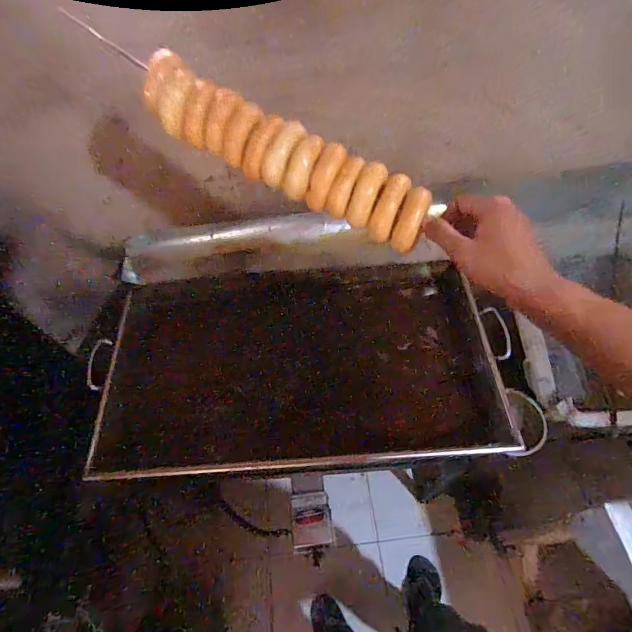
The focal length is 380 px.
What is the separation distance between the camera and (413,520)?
4.560ft

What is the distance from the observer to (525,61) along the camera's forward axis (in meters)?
0.619

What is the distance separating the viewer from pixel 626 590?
715 mm

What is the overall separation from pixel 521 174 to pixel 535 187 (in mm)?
37

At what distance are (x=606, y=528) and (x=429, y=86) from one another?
0.941 m

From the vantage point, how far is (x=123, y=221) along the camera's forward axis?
84.0cm

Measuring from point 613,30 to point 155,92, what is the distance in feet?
1.899

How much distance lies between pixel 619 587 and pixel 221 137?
1044 mm

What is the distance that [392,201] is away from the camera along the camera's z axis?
1.333 feet

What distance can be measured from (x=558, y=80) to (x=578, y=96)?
0.041m

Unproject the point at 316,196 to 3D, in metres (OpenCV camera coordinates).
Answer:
(0.000, -0.130, 0.418)

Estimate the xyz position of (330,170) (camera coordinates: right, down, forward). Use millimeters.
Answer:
(15, -155, 407)

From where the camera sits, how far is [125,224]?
2.762 feet

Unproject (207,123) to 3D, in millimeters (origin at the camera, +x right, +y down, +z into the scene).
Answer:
(-120, -211, 415)

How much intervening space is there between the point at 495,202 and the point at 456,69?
0.839 ft

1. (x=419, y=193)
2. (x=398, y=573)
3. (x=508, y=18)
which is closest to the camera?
(x=419, y=193)

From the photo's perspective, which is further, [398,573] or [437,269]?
[398,573]

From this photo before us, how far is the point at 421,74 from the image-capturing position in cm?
74.0

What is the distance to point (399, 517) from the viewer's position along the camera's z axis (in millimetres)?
1399

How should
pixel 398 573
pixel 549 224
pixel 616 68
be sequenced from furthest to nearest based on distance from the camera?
pixel 398 573 > pixel 549 224 > pixel 616 68

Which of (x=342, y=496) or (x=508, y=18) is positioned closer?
(x=508, y=18)

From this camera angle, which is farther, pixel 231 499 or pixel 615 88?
pixel 231 499

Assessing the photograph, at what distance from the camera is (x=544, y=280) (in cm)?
77.3
